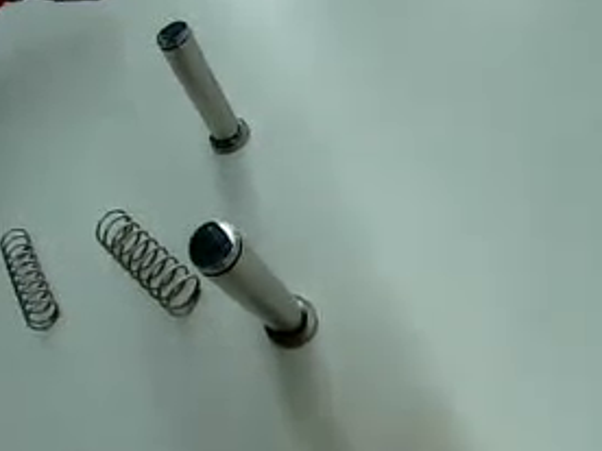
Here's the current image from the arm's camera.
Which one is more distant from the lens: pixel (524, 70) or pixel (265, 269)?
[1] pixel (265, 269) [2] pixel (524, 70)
[2] pixel (524, 70)
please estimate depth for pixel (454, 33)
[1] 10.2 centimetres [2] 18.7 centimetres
[2] 18.7 centimetres
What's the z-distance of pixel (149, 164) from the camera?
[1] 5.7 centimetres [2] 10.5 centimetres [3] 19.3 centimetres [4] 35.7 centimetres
[3] 19.3 centimetres
